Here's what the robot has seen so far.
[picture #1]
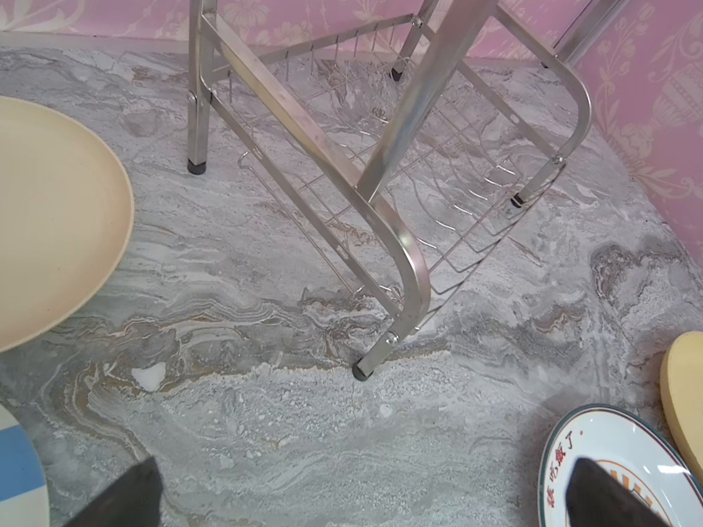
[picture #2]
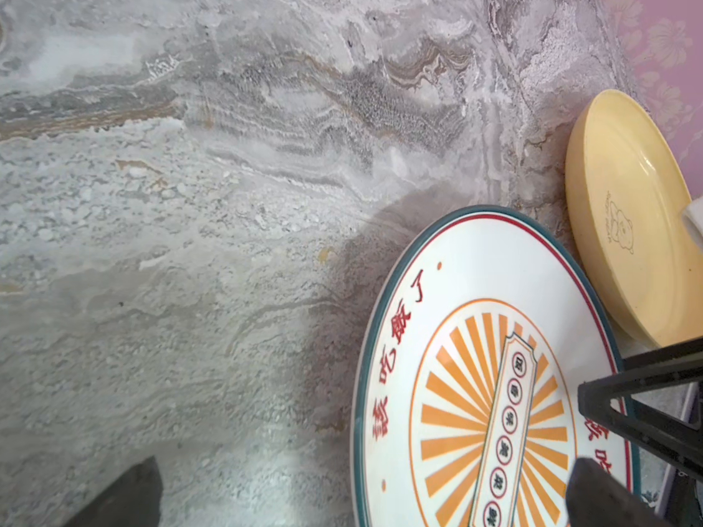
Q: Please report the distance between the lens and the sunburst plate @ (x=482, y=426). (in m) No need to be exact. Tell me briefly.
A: The sunburst plate @ (x=482, y=426) lies at roughly 0.20m from the camera.
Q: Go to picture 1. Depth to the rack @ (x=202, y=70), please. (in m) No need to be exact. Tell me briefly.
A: The estimated depth of the rack @ (x=202, y=70) from the camera is 0.30m.
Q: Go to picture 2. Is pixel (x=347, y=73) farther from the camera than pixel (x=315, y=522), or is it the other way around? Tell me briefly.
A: Given pixel (x=347, y=73) and pixel (x=315, y=522), the farther one from the lens is pixel (x=347, y=73).
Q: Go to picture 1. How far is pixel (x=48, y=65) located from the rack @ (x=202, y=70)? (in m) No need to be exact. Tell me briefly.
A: The distance from pixel (x=48, y=65) to the rack @ (x=202, y=70) is 0.20m.
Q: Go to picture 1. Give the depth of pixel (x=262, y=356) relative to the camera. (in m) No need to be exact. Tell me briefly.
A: From the lens, pixel (x=262, y=356) is about 0.33m away.
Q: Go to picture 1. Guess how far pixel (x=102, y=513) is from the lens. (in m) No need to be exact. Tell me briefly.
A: From where the picture was taken, pixel (x=102, y=513) is about 0.08m away.
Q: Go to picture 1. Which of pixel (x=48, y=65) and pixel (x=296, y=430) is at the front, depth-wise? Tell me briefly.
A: Measured from the camera, the closer of pixel (x=48, y=65) and pixel (x=296, y=430) is pixel (x=296, y=430).
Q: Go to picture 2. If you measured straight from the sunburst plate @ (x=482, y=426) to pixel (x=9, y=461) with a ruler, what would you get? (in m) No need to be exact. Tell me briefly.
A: Taking depth into account, the sunburst plate @ (x=482, y=426) and pixel (x=9, y=461) are 0.18m apart.
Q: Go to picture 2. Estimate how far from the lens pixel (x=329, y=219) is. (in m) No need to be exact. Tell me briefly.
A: Pixel (x=329, y=219) is at a depth of 0.18m.
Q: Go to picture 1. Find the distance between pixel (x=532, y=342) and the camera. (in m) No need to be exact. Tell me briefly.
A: The distance from the camera to pixel (x=532, y=342) is 0.43m.
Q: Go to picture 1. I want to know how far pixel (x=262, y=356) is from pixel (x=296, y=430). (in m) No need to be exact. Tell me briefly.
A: Straight-line distance, pixel (x=262, y=356) to pixel (x=296, y=430): 0.06m.
